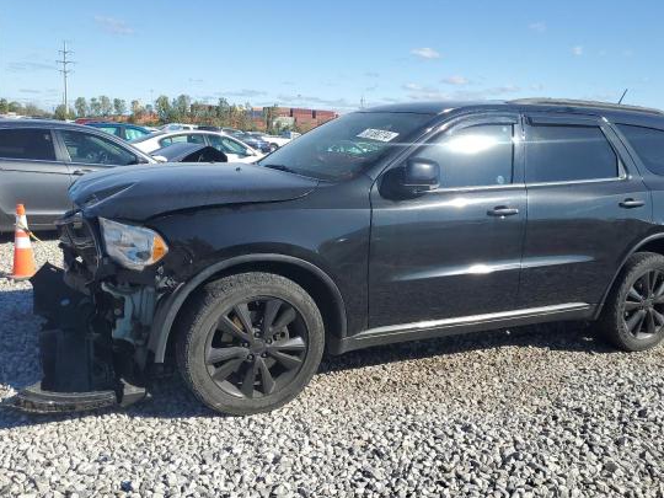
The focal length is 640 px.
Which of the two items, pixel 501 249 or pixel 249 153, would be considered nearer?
pixel 501 249

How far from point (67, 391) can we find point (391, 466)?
67.4 inches

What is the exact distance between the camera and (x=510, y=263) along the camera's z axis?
423cm

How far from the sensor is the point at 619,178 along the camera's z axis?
15.3ft

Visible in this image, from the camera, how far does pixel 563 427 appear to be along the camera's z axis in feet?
11.8

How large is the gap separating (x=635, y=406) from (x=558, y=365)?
74 centimetres

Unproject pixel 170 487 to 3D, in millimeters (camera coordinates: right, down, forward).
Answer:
(-735, 1085, 2898)

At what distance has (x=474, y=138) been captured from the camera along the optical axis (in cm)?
423

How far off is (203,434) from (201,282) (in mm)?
817

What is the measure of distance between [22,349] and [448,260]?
2928mm

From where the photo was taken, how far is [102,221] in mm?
3470

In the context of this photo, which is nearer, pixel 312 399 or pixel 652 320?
pixel 312 399

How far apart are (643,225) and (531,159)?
108 centimetres

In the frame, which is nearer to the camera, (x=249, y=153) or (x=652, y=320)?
(x=652, y=320)

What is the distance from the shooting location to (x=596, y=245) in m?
4.52

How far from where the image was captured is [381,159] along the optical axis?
12.9 feet

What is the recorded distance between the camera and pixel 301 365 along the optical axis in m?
3.70

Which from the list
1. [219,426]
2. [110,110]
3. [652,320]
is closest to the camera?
[219,426]

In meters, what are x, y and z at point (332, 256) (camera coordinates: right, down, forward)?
(0.00, 0.04, 3.67)

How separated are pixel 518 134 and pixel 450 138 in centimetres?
56

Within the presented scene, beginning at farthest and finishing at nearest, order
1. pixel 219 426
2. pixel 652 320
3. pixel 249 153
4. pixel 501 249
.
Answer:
1. pixel 249 153
2. pixel 652 320
3. pixel 501 249
4. pixel 219 426

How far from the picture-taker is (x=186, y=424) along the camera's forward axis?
11.5ft

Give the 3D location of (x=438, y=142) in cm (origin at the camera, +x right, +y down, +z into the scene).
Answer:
(68, -69, 409)
